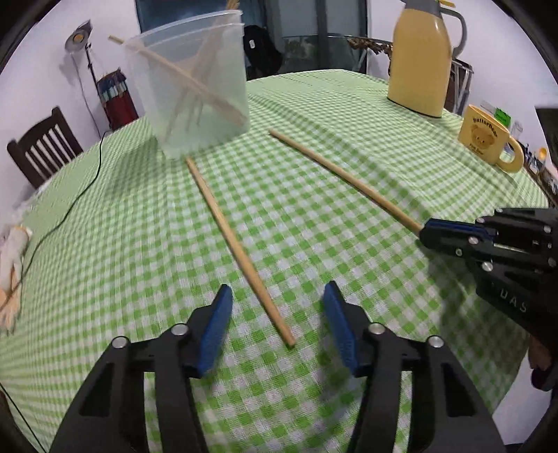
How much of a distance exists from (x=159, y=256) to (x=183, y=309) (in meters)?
0.06

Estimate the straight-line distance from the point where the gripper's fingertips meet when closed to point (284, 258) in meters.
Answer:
0.02

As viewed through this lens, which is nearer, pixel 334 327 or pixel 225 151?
pixel 334 327

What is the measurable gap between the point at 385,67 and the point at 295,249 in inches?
117.52

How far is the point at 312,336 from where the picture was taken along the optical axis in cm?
11.0

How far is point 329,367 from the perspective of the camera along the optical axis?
0.319 ft

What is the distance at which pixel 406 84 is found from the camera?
0.980ft

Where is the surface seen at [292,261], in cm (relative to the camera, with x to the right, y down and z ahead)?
(1.1, 1.8, 14.1)

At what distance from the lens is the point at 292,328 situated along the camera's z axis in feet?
0.37

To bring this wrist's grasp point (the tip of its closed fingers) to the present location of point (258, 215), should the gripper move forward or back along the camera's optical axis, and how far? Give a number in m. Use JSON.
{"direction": "forward", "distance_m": 0.038}

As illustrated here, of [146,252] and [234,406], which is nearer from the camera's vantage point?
[234,406]

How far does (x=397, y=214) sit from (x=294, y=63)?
240.0 cm

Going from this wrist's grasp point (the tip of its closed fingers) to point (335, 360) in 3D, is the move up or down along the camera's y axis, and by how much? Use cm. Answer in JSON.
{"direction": "down", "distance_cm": 3.4}

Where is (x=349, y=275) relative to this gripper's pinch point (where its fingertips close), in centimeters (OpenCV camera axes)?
(4.7, -0.8, 0.0)

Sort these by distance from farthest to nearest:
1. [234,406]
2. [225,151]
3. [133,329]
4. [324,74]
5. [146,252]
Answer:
1. [324,74]
2. [225,151]
3. [146,252]
4. [133,329]
5. [234,406]

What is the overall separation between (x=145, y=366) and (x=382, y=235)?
0.17 m

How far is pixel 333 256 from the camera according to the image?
0.14 metres

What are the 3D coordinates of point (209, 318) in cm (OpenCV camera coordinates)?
(-3.0, 3.7, 8.6)

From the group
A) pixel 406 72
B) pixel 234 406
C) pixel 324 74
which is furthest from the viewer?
pixel 324 74

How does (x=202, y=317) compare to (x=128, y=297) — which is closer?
(x=202, y=317)

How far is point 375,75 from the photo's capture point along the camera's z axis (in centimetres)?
194.3

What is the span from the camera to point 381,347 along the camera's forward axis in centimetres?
6.3

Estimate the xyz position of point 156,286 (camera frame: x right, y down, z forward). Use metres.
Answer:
(-0.088, 0.038, 0.136)

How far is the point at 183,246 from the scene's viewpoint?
155 mm

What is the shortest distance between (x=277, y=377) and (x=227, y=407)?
3.4cm

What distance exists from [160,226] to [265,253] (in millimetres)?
102

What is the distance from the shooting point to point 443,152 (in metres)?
0.22
